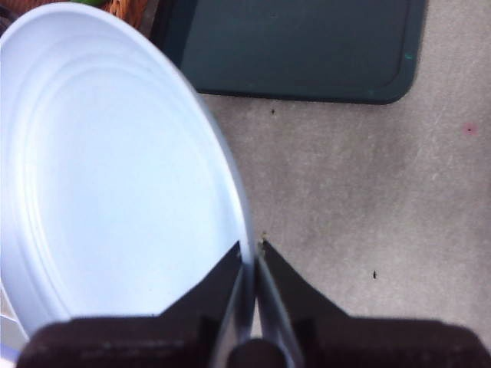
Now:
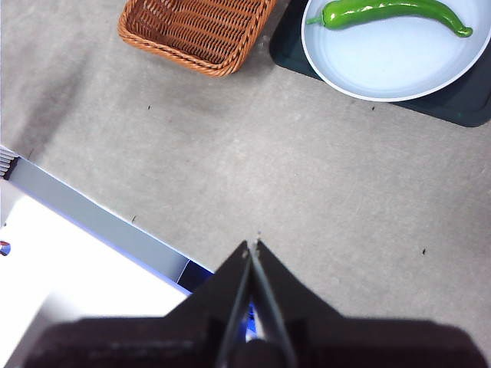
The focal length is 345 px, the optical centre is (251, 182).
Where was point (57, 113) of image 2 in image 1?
out of view
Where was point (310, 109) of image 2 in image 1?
hidden
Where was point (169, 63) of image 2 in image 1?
hidden
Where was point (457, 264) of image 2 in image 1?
[420, 281]
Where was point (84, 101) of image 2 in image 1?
out of view
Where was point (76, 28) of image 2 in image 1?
out of view
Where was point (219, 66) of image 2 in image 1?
hidden
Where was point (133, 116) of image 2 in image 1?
hidden
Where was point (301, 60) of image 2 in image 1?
hidden
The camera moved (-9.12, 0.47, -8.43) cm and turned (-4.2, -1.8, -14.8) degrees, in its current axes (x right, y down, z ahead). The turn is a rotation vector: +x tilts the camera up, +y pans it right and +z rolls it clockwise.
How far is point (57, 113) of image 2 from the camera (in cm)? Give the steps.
Same point in image 1: out of view, so can't triangulate
Depth by eye ≈ 54.5 cm
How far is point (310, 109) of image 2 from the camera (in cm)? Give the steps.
Same point in image 1: hidden, so can't triangulate
Depth by eye ≈ 42.3 cm
